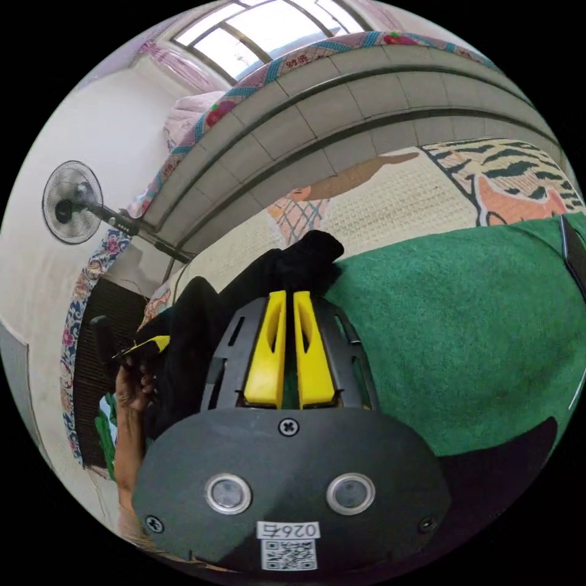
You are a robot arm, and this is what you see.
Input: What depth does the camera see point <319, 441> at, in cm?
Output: 4.0 cm.
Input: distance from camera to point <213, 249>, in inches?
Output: 20.3 in.
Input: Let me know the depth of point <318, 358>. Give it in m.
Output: 0.074 m.
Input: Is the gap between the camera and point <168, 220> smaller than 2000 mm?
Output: Yes.
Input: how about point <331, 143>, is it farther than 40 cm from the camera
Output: Yes.
